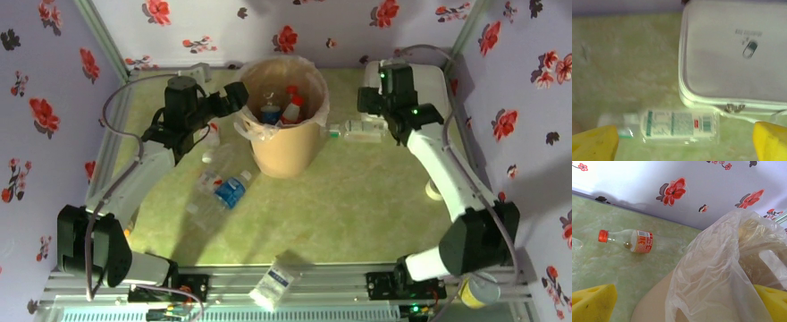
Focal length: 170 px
Q1. How far are the tips of the gripper jaws from the bottle at <680, 123>?
A1. 183 millimeters

